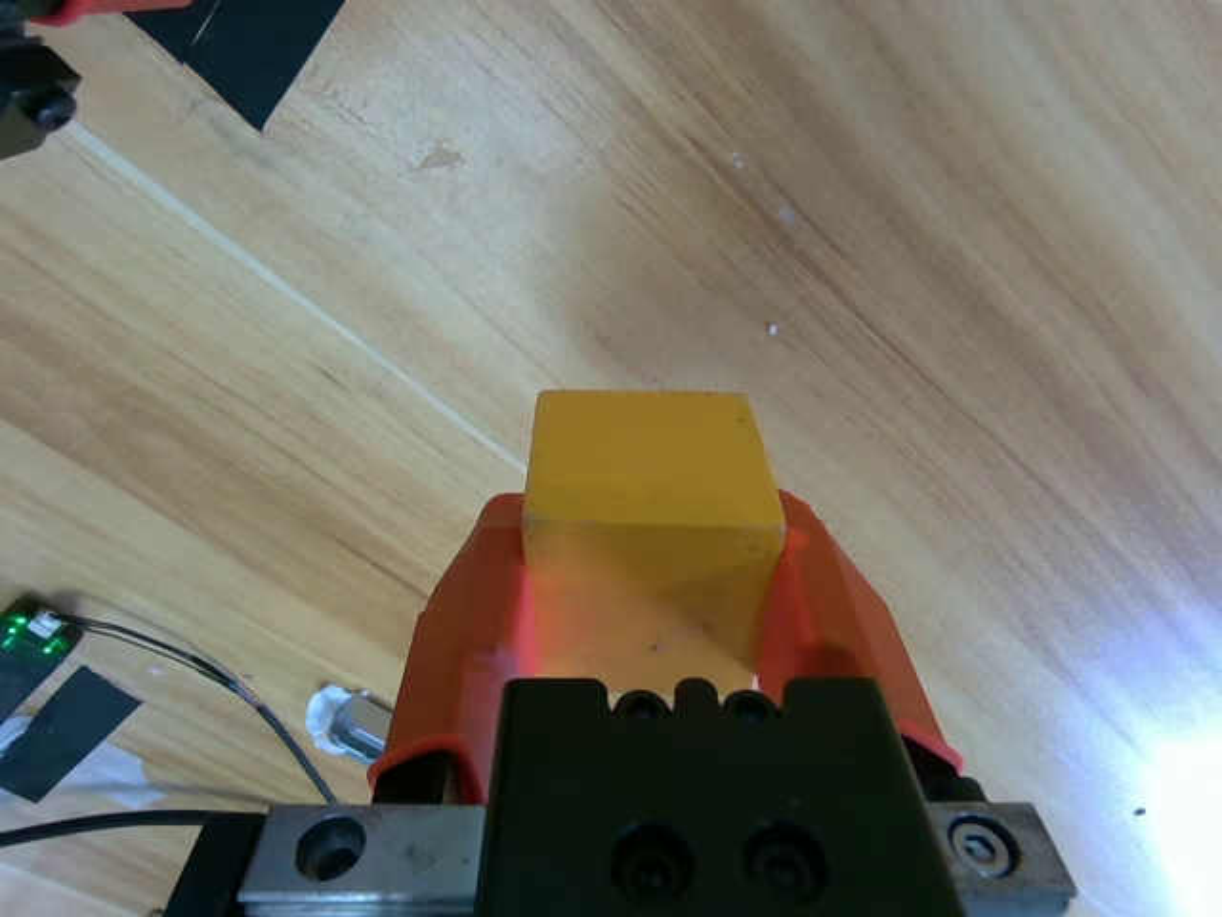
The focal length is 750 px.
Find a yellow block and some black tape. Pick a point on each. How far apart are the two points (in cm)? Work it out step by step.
Yellow block: at (652, 516), depth ≈ 11.9 cm
Black tape: at (86, 707), depth ≈ 27.7 cm
Offset across the image ≈ 21.8 cm
Depth offset = 27.7 - 11.9 = 15.8 cm
Total distance = sqrt(offset across the image^2 + depth offset^2) = sqrt(21.8^2 + 15.8^2) = 26.9 cm
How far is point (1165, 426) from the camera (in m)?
0.215
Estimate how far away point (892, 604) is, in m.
0.250
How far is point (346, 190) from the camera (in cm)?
18.1
